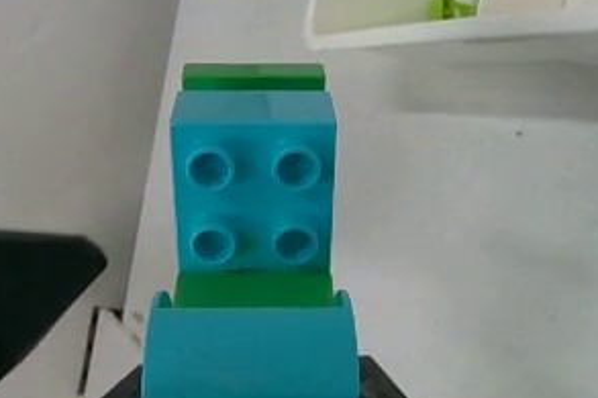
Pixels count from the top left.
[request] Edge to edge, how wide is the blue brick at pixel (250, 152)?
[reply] Somewhere near 30 mm.
